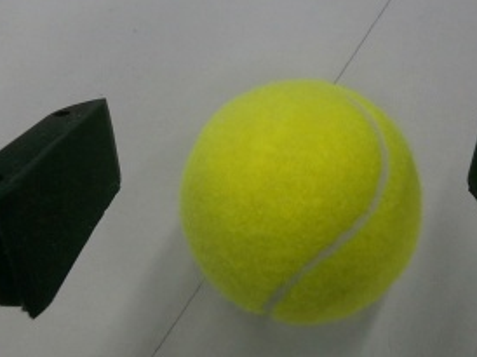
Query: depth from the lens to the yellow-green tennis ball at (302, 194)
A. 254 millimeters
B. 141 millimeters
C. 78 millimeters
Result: C
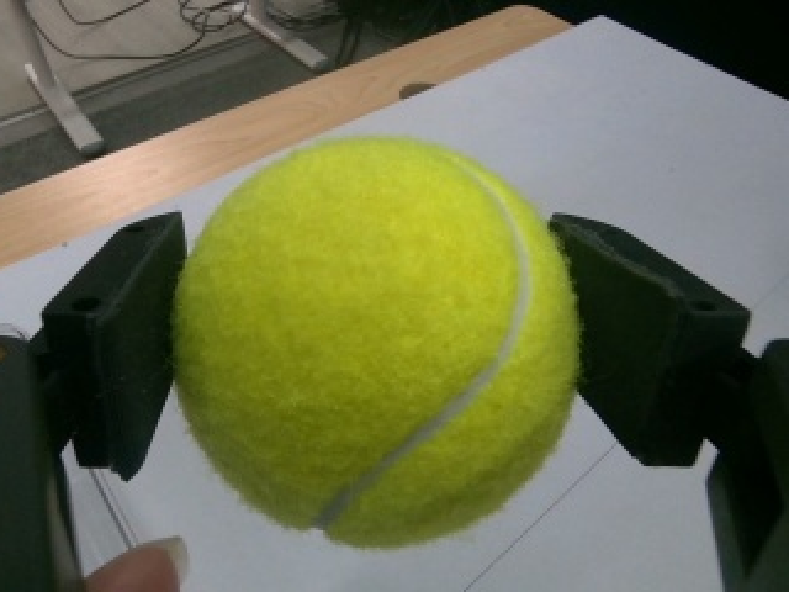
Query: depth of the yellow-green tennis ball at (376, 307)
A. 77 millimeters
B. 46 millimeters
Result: A
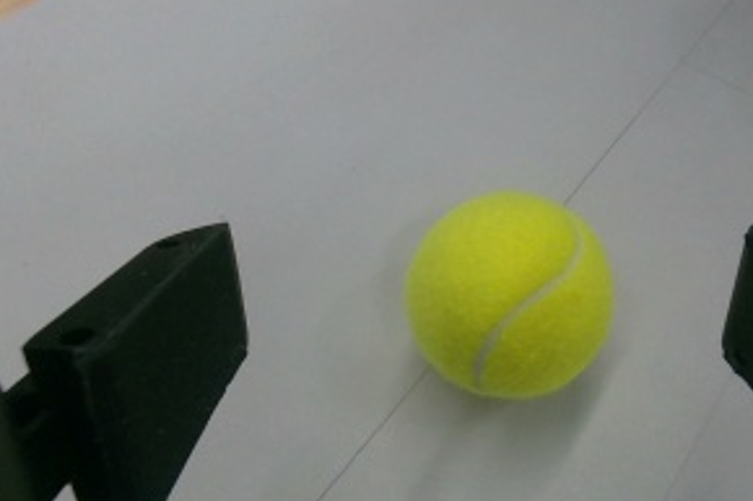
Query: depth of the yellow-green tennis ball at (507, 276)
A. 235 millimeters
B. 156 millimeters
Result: B
